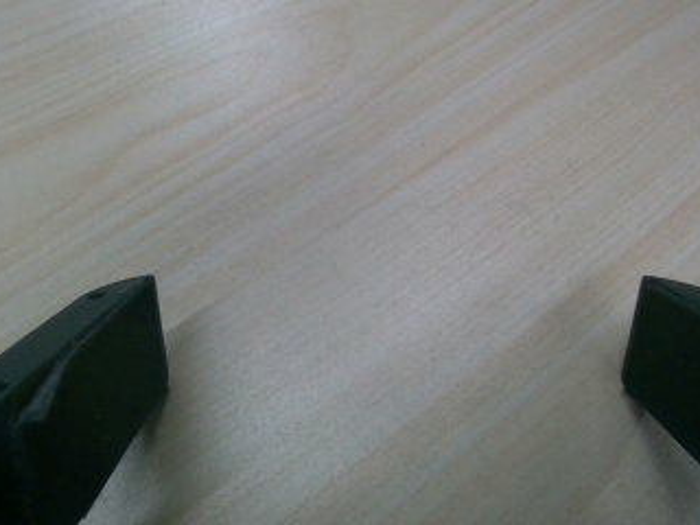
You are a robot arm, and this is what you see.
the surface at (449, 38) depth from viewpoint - 0.151 metres
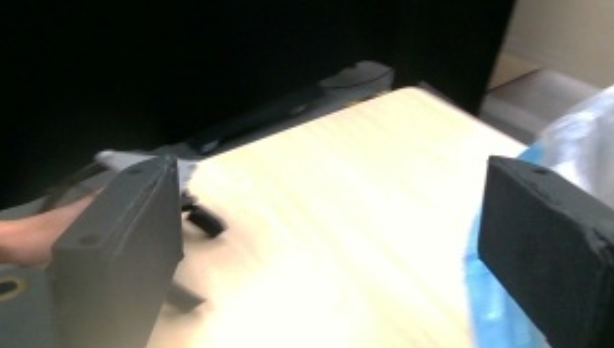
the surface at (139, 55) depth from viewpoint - 1.360 metres
